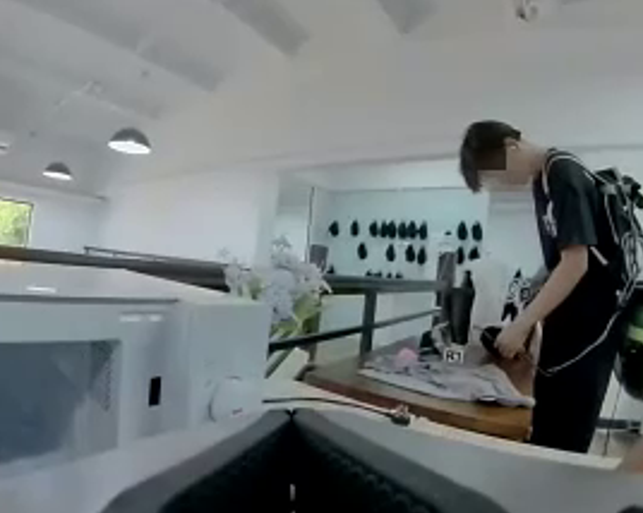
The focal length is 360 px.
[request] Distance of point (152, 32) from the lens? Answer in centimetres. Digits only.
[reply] 332.6
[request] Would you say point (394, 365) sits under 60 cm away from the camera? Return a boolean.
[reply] False
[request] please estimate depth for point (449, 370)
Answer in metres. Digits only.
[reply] 1.090
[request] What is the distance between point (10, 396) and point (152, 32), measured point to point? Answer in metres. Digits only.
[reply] 4.273
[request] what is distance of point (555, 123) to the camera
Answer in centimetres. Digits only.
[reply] 271.5
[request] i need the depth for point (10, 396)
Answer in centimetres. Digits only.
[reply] 31.4
